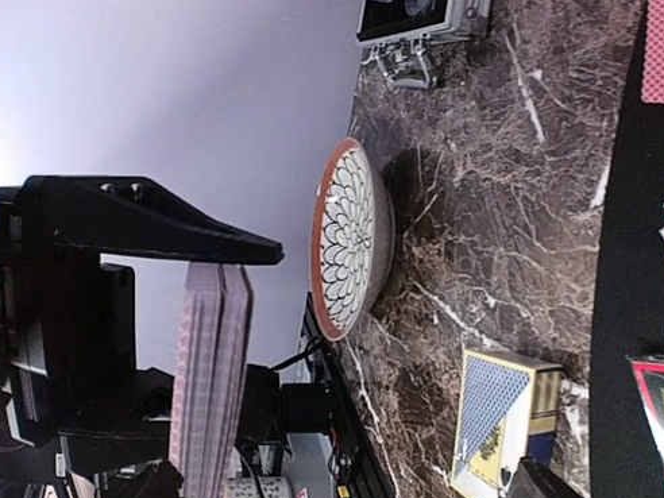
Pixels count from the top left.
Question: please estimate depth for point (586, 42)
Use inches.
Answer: Approx. 7.7 in

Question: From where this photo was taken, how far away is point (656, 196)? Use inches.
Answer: Approx. 6.1 in

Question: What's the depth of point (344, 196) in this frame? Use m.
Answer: Approx. 0.515 m

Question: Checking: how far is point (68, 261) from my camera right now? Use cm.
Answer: Approx. 14.5 cm

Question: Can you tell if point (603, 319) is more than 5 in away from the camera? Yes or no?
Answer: Yes

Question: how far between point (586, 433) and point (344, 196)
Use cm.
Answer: Approx. 37.7 cm

